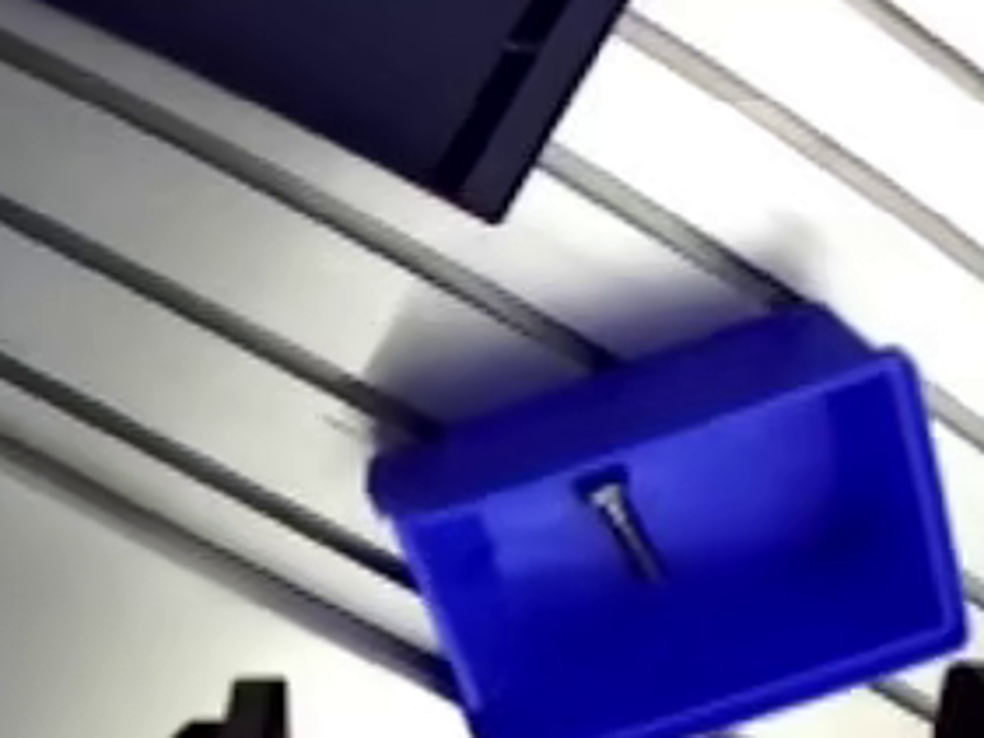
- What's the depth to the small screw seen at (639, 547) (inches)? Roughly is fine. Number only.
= 18
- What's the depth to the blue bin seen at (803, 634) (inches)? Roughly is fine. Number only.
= 17
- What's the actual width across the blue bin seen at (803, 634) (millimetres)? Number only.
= 116
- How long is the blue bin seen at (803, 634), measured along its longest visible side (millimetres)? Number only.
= 167
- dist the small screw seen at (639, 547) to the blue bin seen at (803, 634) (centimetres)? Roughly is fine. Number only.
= 6
